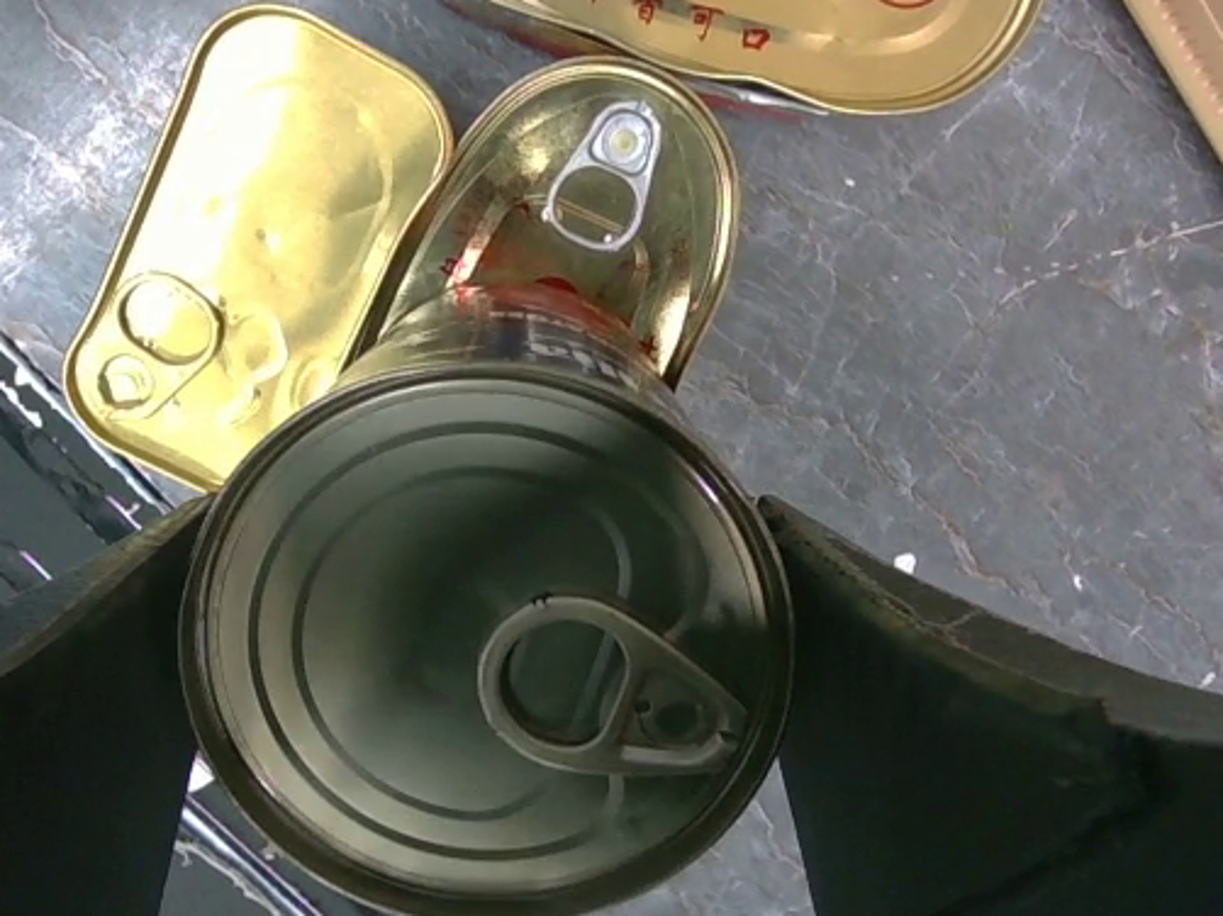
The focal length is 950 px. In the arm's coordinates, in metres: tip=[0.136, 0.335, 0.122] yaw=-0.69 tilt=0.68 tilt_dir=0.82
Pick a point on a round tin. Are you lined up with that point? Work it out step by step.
Round tin: pixel (486, 624)
Going straight down, the gripper lands at: (482, 529)
Gap right in the image ≈ -0.001 m
Gap up in the image ≈ 0.001 m
Image right, in the arm's axes = (cos(yaw), sin(yaw)) = (cos(-0.69), sin(-0.69)) = (0.771, -0.637)
Image up, in the arm's axes = (-sin(yaw), cos(yaw)) = (0.637, 0.771)
Move = gap right × image right + gap up × image up = -0.001 × (0.771, -0.637) + 0.001 × (0.637, 0.771) = (0.000, 0.001) m
Goal = tip + move = (0.136, 0.335) + (0.000, 0.001) = (0.136, 0.336) m
Distance to move = √(0.000² + 0.001²) = 0.001 m
Lined up (within 0.02 m)? 0.001 < 0.02, so yes
